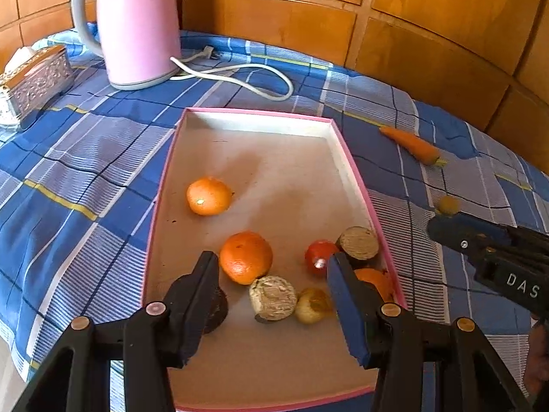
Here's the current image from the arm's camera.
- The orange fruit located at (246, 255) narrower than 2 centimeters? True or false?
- false
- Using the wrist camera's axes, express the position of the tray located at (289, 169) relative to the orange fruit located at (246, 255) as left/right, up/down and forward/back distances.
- 3.7 centimeters to the right, 6.6 centimeters up, 11.3 centimeters forward
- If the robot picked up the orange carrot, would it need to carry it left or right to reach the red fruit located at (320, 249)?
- left
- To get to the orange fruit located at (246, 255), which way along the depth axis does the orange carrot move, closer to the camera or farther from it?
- closer
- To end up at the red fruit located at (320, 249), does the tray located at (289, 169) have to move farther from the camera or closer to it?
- closer
